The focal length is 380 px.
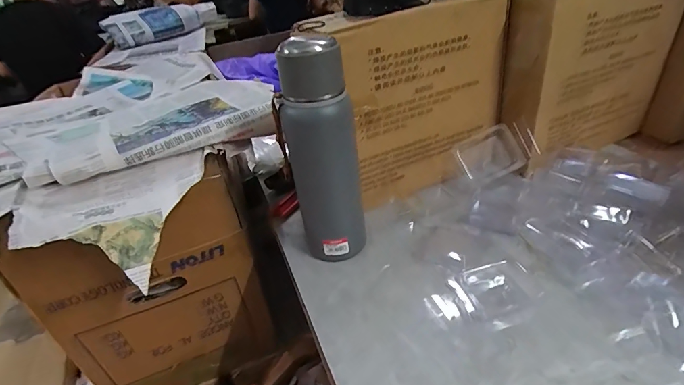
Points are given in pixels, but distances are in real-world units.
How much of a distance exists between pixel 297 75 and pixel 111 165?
0.264 meters

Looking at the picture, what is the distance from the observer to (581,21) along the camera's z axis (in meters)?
0.517

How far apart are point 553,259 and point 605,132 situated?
32.4 cm

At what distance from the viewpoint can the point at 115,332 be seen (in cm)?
62.1

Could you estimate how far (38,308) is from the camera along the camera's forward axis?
1.814 feet

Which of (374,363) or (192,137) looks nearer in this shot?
(374,363)

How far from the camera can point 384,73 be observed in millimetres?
509

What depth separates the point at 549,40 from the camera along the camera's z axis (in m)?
0.509

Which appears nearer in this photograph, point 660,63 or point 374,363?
point 374,363

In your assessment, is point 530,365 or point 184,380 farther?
point 184,380

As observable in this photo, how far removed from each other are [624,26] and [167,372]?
93.6 centimetres

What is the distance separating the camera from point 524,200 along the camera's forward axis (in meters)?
0.550

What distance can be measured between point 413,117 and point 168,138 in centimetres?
33.5

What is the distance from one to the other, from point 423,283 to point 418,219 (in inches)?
4.91

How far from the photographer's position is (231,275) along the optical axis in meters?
0.648

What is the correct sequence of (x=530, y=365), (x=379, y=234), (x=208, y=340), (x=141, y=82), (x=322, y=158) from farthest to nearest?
(x=141, y=82)
(x=208, y=340)
(x=379, y=234)
(x=322, y=158)
(x=530, y=365)

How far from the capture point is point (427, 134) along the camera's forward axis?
0.587 m

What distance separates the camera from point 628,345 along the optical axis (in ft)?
1.223

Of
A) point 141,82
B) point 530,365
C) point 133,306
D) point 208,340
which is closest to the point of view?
point 530,365

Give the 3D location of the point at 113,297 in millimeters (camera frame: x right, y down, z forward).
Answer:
(-352, 162, 594)

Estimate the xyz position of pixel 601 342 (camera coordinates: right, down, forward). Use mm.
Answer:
(255, 147, 378)

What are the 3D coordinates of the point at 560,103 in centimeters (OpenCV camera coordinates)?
(32.7, -13.3, 57.6)

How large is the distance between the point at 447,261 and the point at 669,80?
20.48 inches
